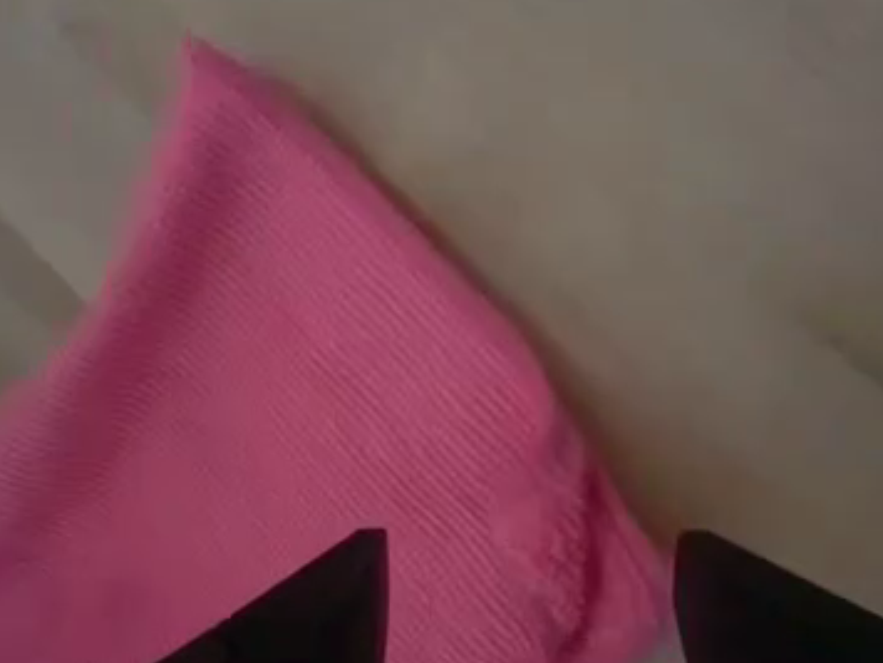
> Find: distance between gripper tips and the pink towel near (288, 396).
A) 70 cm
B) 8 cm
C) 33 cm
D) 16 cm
B) 8 cm
